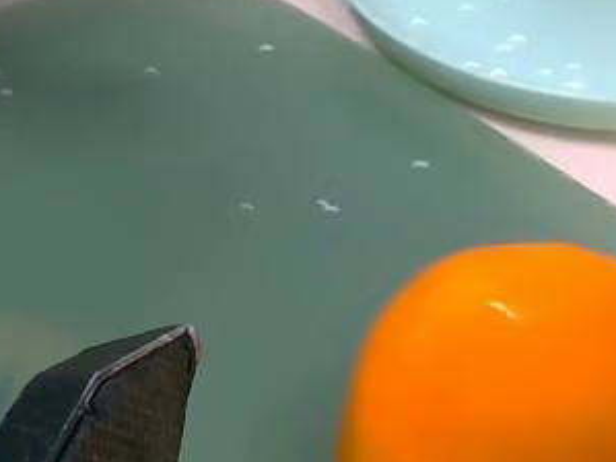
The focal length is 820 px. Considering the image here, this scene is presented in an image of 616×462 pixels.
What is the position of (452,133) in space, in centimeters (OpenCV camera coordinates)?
(4.4, -2.9, 24.4)

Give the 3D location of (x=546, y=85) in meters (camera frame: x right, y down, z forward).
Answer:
(0.077, -0.046, 0.258)

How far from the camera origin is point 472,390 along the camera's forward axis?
110 millimetres

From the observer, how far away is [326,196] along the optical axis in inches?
8.92

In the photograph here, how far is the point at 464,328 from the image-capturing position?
119 mm

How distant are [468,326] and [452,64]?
0.483 ft

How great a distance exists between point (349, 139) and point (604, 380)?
0.15 m

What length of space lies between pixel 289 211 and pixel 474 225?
50 mm

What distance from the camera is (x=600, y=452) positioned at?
103 millimetres

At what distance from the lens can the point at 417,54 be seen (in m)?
0.26

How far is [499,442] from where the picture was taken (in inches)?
4.11

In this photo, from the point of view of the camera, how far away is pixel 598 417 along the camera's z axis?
10.5 cm

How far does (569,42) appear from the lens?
10.82 inches

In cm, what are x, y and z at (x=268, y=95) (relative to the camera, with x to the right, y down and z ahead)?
(-1.1, -4.2, 26.2)

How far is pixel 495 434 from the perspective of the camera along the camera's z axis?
105mm

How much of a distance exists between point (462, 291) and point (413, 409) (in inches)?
0.91

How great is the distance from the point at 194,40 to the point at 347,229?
107 millimetres

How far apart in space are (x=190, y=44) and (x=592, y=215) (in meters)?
0.15
